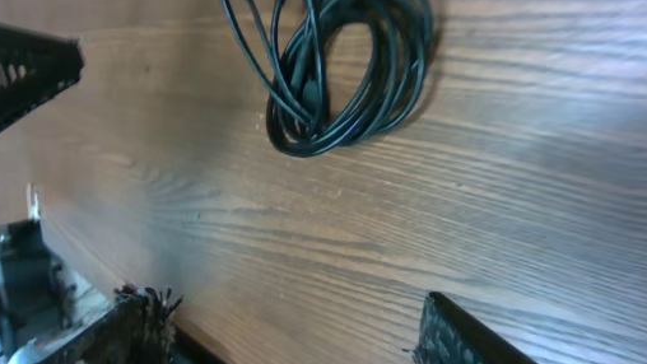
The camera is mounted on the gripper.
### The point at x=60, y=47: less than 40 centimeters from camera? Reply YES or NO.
YES

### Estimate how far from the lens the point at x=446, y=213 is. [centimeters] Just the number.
26.0

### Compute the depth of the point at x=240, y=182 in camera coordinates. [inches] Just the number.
15.2

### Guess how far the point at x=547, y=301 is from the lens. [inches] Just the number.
9.1

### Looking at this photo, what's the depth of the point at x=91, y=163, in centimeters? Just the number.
61.2

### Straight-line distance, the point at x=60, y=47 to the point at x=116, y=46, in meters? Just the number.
0.312

